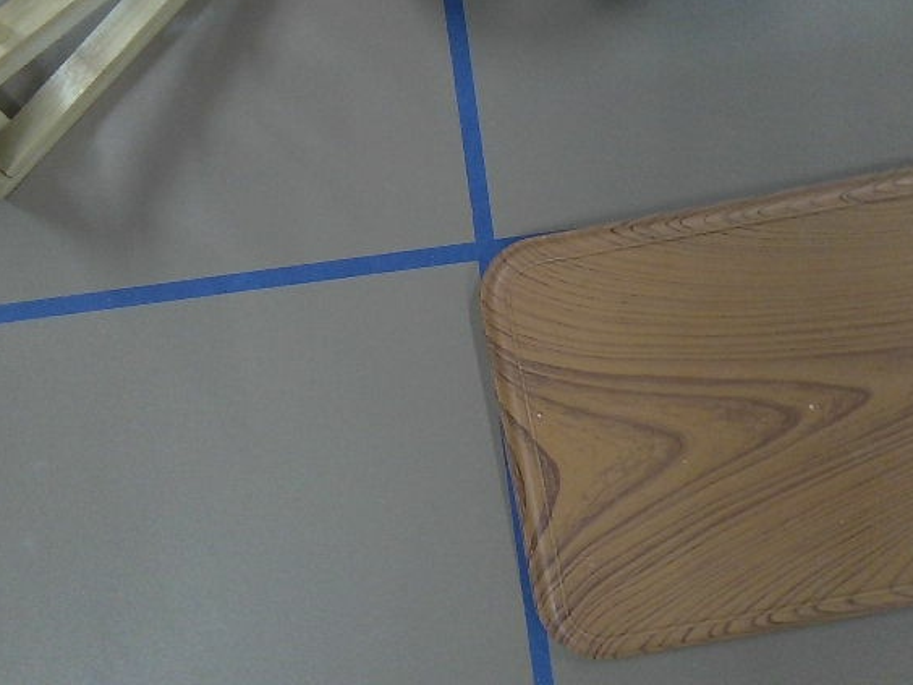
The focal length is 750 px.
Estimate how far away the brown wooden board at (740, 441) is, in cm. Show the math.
Physical size: about 21.2 cm
Edge pixels: (698, 211), (774, 627)
Apparent size = sqrt((774 - 698)^2 + (627 - 211)^2) = 423 px
Distance from the camera = focal length * physical size / apparent size = 750 * 21.2 / 423 = 37.6 cm
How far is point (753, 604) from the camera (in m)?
0.38
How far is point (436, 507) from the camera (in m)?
0.40
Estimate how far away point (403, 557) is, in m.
0.40
